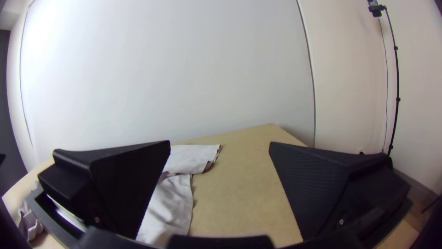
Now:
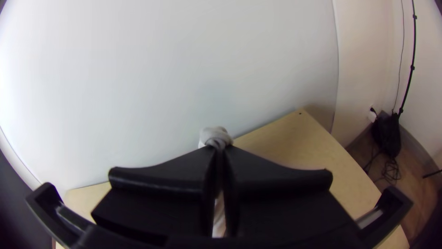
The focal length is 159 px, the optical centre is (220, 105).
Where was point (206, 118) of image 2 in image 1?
[194, 113]
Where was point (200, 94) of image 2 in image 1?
[193, 92]
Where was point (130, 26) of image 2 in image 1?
[161, 36]
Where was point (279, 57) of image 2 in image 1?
[256, 78]
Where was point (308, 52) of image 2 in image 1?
[282, 78]
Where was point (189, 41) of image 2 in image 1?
[194, 55]
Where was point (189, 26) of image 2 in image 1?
[196, 45]
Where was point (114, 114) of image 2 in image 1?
[130, 91]
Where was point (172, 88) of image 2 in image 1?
[175, 83]
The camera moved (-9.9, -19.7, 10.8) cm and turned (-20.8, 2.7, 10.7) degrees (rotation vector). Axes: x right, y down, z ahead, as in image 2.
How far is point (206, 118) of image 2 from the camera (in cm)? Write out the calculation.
Match in image 1: (194, 113)
Lens distortion: small
With the camera's turn undone = (194, 113) rotated by (20.8, -2.7, -10.7) degrees = (181, 60)
Shift in y = 60 - 118 = -58 px
Pixels from centre = 60 - 105 = -45 px
Depth = (focal length × move down - pixels from centre × move ahead) / shift = (159 × (-19.7) - (-45) × 10.8) / (-58) = (-3132.3 - (-486)) / (-58) = -2646.3 / (-58) = 45.6 cm
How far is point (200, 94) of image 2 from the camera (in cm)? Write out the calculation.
Match in image 1: (193, 92)
Lens distortion: small
With the camera's turn undone = (193, 92) rotated by (20.8, -2.7, -10.7) degrees = (174, 36)
Shift in y = 36 - 94 = -58 px
Pixels from centre = 36 - 105 = -69 px
Depth = (focal length × move down - pixels from centre × move ahead) / shift = (159 × (-19.7) - (-69) × 10.8) / (-58) = (-3132.3 - (-745.2)) / (-58) = -2387.1 / (-58) = 41.2 cm
